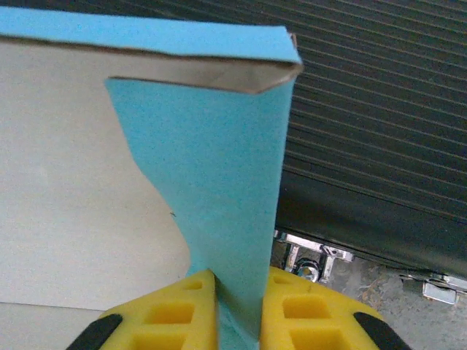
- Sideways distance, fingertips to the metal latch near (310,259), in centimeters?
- Approximately 3.0 cm right.
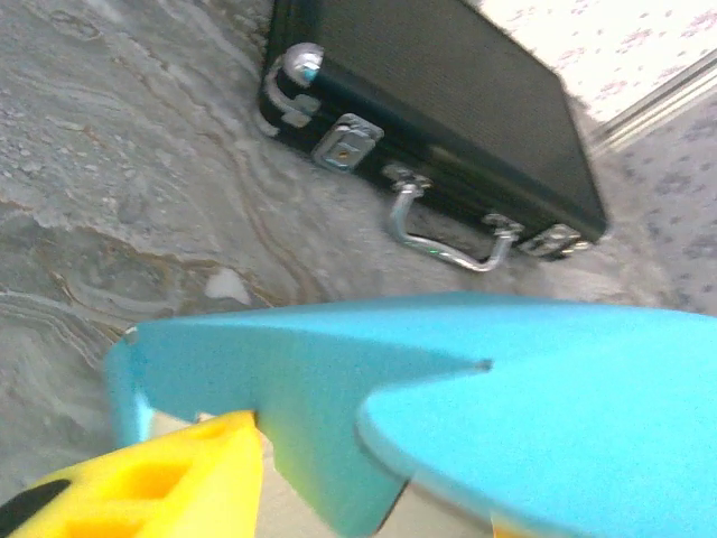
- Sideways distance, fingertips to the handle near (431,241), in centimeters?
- Approximately 4.3 cm right.
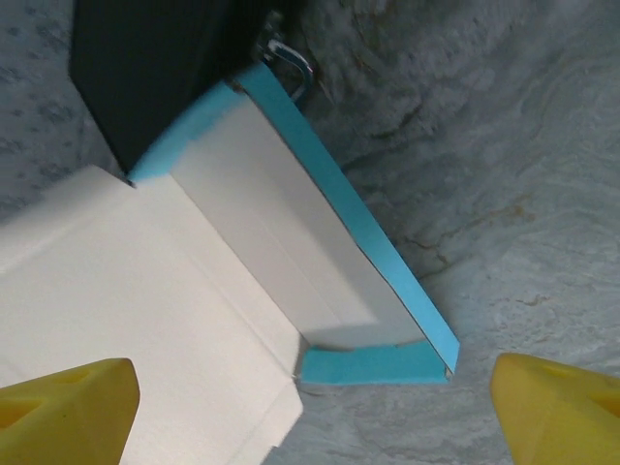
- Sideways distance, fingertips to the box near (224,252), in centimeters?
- Approximately 6.6 cm left.
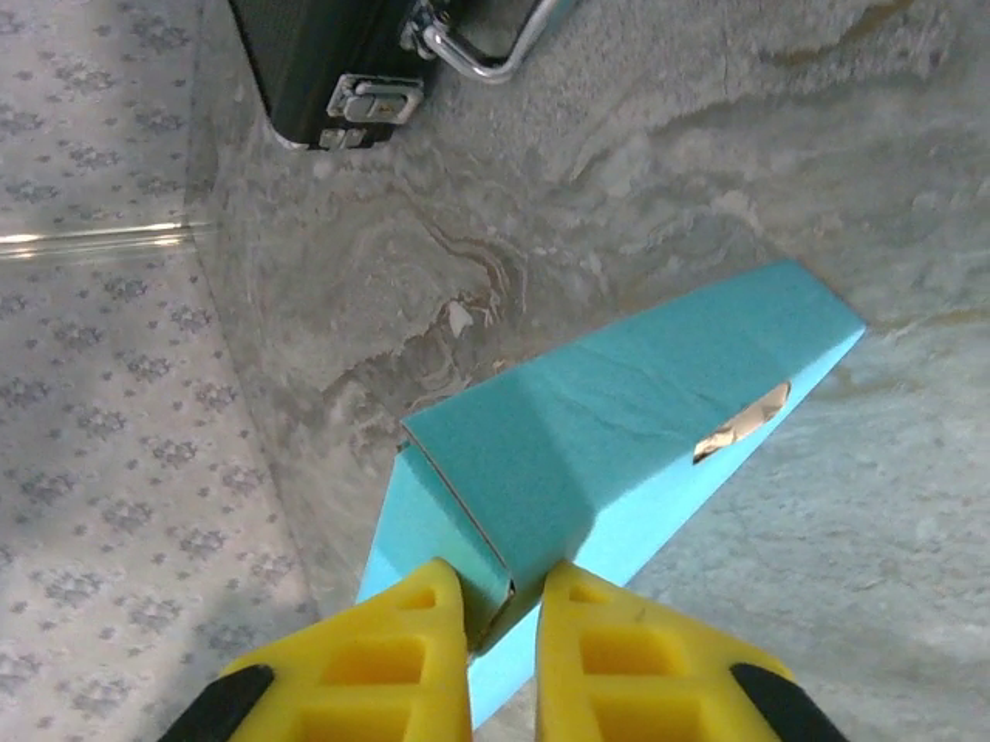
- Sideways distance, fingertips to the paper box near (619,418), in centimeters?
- Approximately 2.0 cm right.
